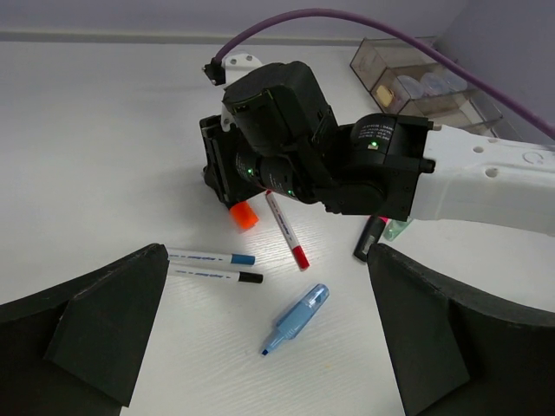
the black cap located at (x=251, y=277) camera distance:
41.5 cm
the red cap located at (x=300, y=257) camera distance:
44.9 cm
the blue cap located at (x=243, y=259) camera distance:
42.3 cm
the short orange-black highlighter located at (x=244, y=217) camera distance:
44.3 cm
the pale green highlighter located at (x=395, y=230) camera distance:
52.1 cm
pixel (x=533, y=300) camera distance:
55.1 cm
